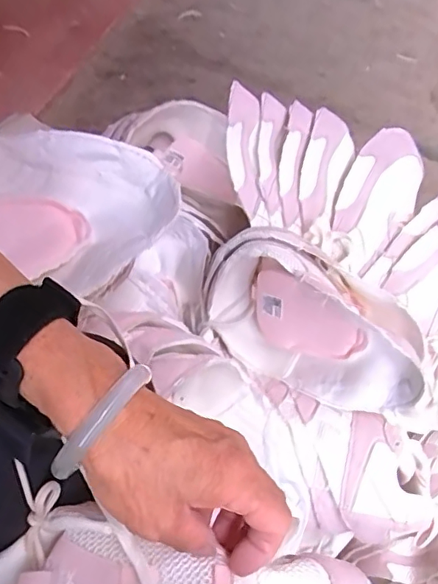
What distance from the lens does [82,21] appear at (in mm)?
1522

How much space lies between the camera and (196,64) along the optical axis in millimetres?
1386

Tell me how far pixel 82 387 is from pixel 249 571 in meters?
0.134

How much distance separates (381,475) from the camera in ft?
1.543

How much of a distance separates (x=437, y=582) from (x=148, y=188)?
0.476 m

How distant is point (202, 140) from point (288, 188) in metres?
0.234

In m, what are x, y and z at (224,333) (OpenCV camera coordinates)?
(0.006, 0.051, 0.575)

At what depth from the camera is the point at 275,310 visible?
1.790 feet

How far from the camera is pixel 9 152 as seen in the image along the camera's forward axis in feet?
1.494

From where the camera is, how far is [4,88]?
4.358 feet

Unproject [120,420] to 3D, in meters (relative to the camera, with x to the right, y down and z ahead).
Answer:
(-0.044, 0.060, 0.233)

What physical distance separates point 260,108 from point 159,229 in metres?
0.266

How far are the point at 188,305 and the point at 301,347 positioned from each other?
0.459 ft

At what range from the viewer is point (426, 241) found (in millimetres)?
550

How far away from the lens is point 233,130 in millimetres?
595

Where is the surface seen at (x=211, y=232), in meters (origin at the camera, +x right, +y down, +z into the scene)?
(-0.007, -0.059, 0.645)

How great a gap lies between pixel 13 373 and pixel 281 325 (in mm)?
353

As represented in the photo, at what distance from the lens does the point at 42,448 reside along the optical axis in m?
0.297
